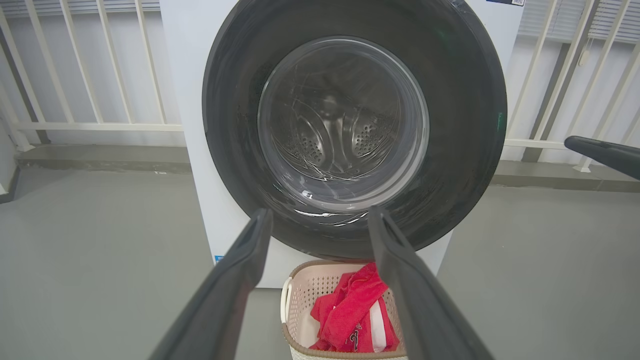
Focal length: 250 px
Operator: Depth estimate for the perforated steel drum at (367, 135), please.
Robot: Approximately 50.2 centimetres.
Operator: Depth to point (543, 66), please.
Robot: 112.0 centimetres from the camera.
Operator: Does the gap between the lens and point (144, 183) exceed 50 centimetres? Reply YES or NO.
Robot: YES
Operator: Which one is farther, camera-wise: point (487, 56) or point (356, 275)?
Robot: It's point (356, 275).
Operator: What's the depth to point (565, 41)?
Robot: Close to 104.4 centimetres.
